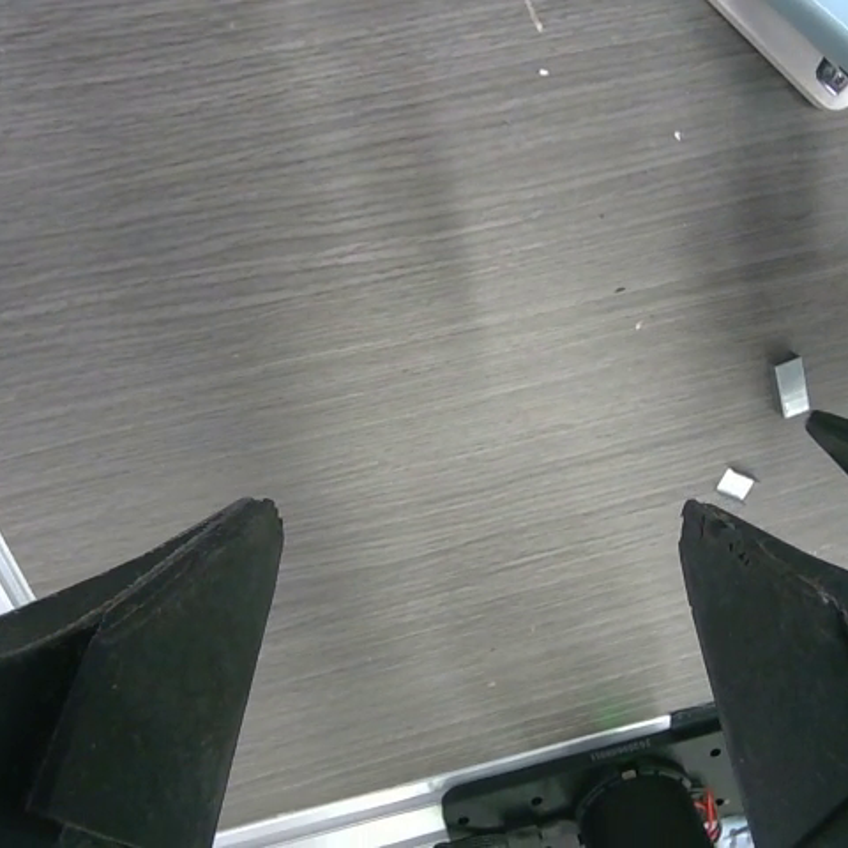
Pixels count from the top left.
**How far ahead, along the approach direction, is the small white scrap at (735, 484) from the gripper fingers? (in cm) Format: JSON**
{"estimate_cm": 10.1}

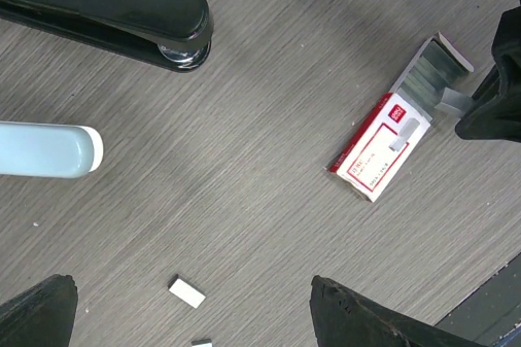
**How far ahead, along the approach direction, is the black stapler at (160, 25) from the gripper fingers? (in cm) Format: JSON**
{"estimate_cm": 12.3}

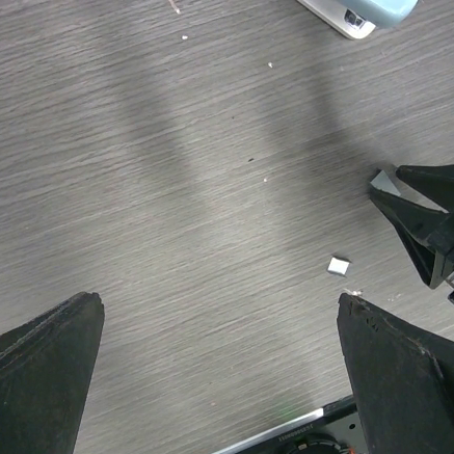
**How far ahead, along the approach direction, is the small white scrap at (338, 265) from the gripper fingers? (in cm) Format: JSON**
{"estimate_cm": 11.2}

